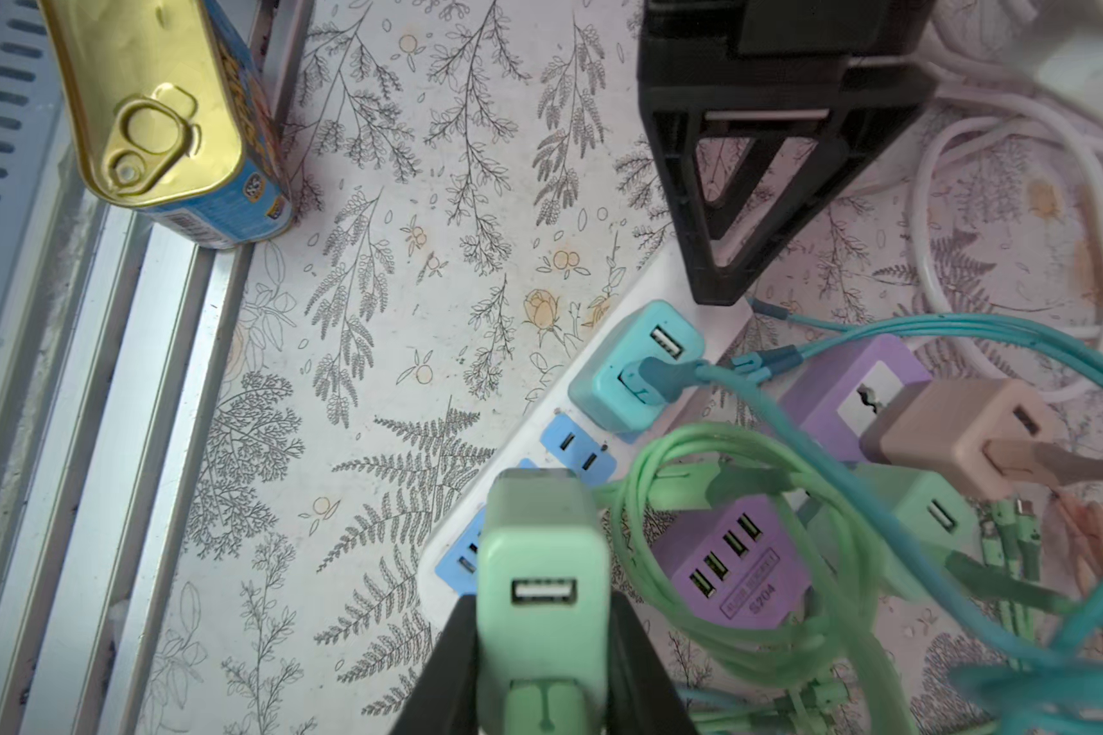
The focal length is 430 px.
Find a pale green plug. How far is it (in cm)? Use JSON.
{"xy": [544, 554], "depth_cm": 8.0}
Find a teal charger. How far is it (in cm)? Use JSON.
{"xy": [655, 332], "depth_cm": 15.4}
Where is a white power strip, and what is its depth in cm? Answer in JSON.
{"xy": [719, 322], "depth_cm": 19.9}
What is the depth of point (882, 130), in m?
0.11
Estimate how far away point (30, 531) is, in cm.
18.7
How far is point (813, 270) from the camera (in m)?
0.24
